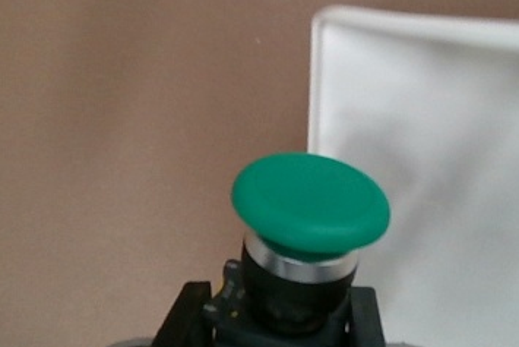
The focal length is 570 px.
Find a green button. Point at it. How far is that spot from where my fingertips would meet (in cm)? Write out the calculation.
Where the fingertips would meet: at (282, 319), depth ≈ 16.4 cm
Green button: at (307, 202), depth ≈ 13.9 cm
Forward = object depth − fingertip depth = 13.9 − 16.4 = -2.5 cm
Right of the fingertips ≈ 0.8 cm
Down from the fingertips ≈ -3.8 cm
Total distance = √(forward² + right² + down²) = √((-2.5)² + 0.8² + (-3.8)²) = 4.6 cm
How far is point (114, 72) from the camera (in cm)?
30.3
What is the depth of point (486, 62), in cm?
25.1
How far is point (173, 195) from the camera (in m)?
0.318
